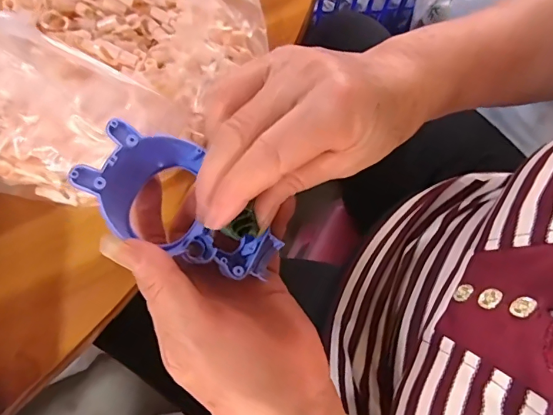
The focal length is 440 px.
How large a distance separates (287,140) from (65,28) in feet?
0.58

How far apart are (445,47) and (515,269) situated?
0.397ft

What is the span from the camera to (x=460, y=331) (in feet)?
0.70

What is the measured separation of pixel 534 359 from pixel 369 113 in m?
0.12

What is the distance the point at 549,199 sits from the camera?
0.702ft

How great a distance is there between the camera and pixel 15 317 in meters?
0.25

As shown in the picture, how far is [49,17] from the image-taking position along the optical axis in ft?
0.85

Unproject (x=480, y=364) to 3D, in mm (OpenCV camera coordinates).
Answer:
(90, 69, 192)

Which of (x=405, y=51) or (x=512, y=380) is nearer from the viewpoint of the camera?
(x=512, y=380)

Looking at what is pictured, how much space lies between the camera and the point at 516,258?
0.21m

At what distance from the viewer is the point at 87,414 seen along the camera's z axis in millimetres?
889

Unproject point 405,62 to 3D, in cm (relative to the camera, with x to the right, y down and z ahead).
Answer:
(6.8, -7.6, 22.8)

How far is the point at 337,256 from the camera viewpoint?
508mm

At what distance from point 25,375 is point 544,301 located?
0.27 metres

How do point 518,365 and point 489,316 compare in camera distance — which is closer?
point 518,365

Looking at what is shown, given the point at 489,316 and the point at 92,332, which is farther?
the point at 92,332

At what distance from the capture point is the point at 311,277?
1.609ft

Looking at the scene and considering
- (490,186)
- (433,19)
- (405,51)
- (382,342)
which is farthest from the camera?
(433,19)

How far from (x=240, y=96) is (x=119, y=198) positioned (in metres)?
0.07

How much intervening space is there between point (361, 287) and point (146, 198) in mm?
181

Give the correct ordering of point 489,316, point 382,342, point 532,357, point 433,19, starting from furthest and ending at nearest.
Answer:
point 433,19 > point 382,342 > point 489,316 > point 532,357

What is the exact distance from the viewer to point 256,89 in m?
0.20

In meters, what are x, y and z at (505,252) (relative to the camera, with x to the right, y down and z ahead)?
(0.117, 0.023, 0.221)
